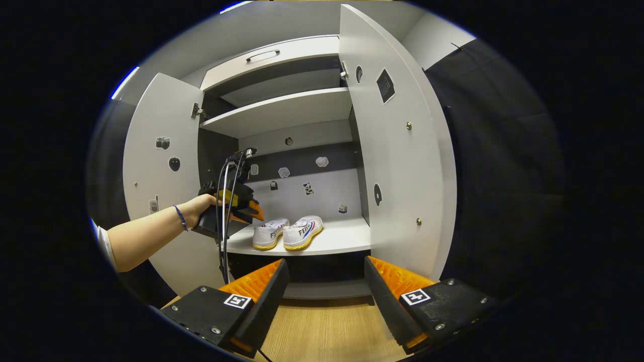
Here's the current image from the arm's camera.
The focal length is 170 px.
The shelf seen at (x=347, y=236) vs the spot at pixel (x=378, y=210): is the first one farther from the camera?
a) Yes
b) No
=> a
The spot at pixel (x=336, y=193) vs the spot at pixel (x=365, y=108): is the first one farther from the camera?
a) No
b) Yes
=> b
The spot at pixel (x=432, y=149) vs the spot at pixel (x=254, y=141): is the first one farther from the camera?
a) Yes
b) No
=> b
The spot at pixel (x=401, y=167) vs the spot at pixel (x=405, y=131): is the first one farther from the camera?
a) Yes
b) No
=> a
